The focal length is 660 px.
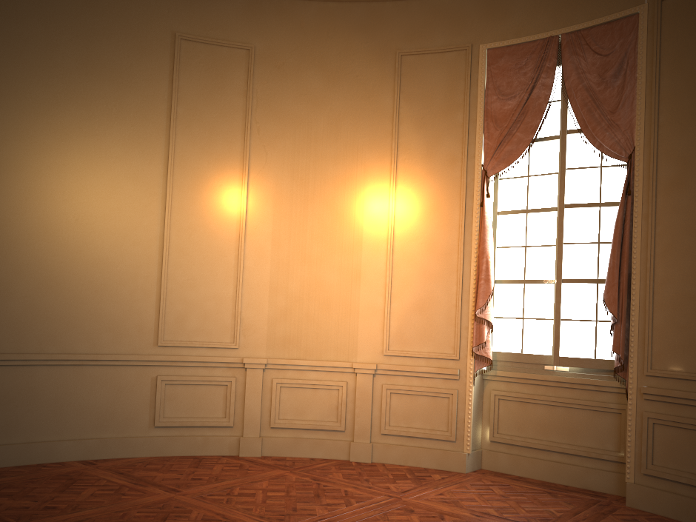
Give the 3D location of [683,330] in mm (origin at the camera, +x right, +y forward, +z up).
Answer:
(2348, 4499, -485)

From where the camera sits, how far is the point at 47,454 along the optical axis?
5345mm

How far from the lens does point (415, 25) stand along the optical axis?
243 inches

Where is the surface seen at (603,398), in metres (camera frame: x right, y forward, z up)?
(2.05, 5.15, -1.10)

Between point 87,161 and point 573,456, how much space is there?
4.75 metres

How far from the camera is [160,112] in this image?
599 centimetres

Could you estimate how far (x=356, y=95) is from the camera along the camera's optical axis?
6.23 metres

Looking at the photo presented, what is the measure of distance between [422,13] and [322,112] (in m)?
1.28

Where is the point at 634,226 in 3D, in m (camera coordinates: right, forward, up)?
(2.15, 4.89, 0.26)

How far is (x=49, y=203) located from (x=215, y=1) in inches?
94.0

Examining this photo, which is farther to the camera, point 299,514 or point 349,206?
point 349,206

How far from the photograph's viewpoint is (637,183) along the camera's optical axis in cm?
491

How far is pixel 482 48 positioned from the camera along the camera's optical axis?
19.3 ft

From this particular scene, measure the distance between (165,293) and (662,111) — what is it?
4299 millimetres

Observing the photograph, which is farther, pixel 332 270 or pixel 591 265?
pixel 332 270

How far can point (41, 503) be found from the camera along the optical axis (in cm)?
424

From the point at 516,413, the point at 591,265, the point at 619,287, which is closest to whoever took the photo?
the point at 619,287

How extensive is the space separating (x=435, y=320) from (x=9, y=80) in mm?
3989

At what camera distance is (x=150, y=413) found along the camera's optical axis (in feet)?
18.9

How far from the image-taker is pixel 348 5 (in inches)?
249

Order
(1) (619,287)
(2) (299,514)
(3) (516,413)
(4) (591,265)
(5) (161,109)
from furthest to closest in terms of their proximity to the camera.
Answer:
1. (5) (161,109)
2. (3) (516,413)
3. (4) (591,265)
4. (1) (619,287)
5. (2) (299,514)

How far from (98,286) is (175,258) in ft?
2.25

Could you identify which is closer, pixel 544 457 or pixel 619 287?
pixel 619 287
